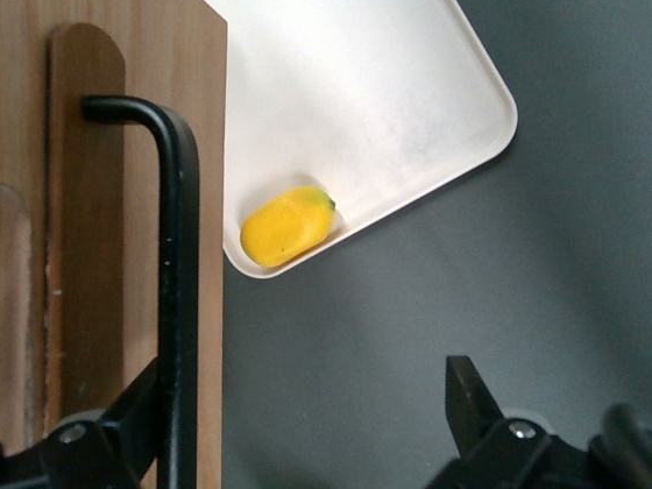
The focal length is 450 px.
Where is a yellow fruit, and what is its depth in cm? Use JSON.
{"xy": [291, 224], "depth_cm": 34.3}
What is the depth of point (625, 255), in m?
0.336
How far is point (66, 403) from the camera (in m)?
0.126
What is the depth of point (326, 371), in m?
0.390
